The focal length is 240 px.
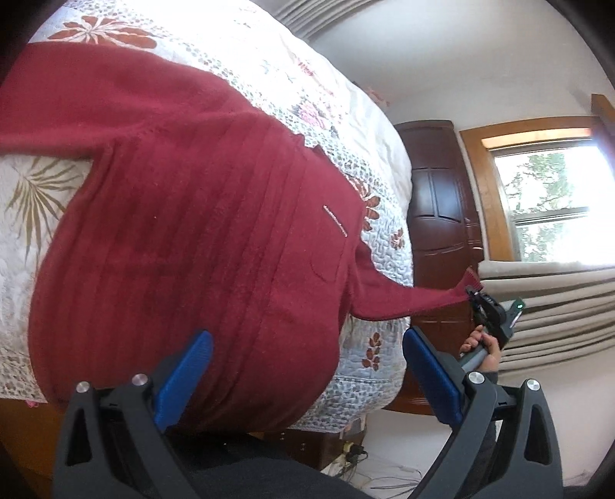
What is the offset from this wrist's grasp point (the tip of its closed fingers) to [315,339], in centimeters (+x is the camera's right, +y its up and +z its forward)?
(1.4, -8.1, 22.1)

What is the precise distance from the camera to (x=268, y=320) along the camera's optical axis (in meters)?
0.279

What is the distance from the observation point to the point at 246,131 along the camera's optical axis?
267mm

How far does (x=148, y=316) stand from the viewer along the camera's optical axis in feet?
0.611

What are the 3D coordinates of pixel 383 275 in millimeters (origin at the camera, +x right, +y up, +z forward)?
(194, -30, 580)

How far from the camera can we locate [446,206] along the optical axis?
113.3cm

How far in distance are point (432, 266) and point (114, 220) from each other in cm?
123.7

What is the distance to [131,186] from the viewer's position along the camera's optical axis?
0.555 feet

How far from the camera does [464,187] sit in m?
1.102

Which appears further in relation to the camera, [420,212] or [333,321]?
[420,212]

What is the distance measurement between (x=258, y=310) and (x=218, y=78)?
1.065 feet

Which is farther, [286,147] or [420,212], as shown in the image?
[420,212]

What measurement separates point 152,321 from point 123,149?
173 millimetres

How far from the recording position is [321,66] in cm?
84.2

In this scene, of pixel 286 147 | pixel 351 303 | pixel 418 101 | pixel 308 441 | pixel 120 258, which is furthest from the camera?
pixel 418 101

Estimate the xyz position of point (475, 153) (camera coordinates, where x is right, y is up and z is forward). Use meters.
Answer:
(1.115, 0.725, 1.149)

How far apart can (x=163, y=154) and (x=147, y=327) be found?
0.173 metres

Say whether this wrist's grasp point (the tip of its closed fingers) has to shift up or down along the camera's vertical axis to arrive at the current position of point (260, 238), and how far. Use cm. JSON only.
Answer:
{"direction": "up", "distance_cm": 6.4}

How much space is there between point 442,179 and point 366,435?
162.6 cm

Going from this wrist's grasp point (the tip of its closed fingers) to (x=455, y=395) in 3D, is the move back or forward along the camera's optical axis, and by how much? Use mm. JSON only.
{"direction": "back", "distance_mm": 63}

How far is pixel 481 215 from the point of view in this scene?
105.4 centimetres

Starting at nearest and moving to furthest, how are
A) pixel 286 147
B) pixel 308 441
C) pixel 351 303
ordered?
1. pixel 286 147
2. pixel 351 303
3. pixel 308 441

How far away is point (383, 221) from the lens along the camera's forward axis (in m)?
0.607

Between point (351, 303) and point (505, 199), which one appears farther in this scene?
point (505, 199)

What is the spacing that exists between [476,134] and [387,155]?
0.892m

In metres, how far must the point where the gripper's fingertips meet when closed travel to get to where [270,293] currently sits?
0.157

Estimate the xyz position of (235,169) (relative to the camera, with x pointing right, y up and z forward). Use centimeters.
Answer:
(-8.2, 10.8, 24.9)
